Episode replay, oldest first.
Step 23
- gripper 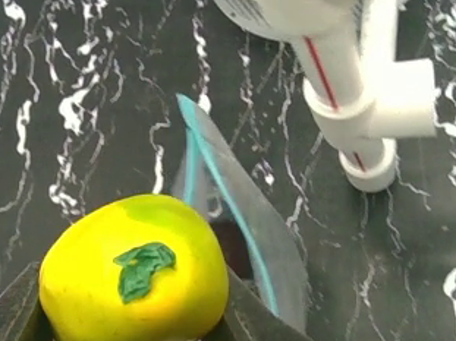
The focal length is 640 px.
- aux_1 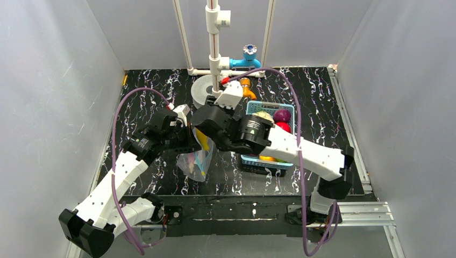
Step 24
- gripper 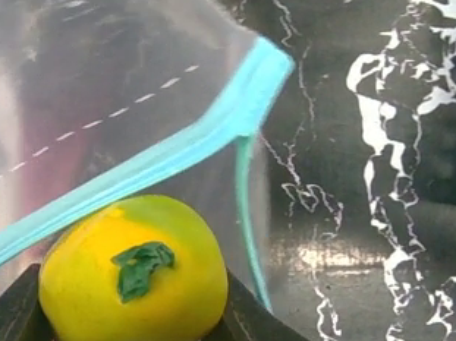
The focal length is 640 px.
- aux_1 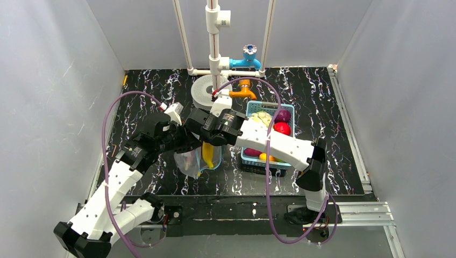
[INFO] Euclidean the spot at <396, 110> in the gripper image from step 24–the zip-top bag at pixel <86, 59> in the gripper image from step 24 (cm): 16.8
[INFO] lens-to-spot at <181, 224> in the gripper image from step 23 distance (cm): 11.4
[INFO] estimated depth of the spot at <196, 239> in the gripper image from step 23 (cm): 11.3
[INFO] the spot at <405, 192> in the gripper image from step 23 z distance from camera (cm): 46.7
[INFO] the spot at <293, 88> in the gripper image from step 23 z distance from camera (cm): 51.4
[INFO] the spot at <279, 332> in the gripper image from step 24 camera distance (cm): 10.1
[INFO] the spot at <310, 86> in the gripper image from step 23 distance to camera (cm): 31.2
